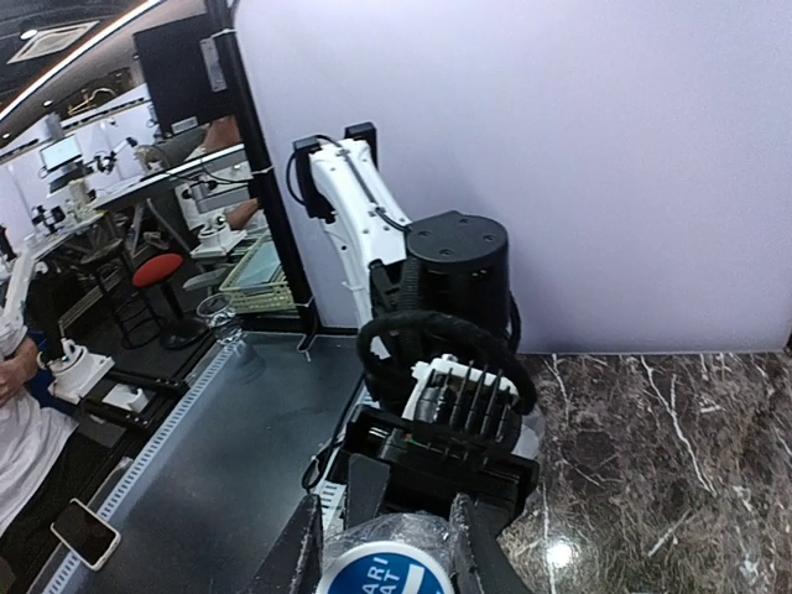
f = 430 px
For the white cap located at [381, 571], what's the left/right correction for the gripper in centimeters? Positive means right. -0.1
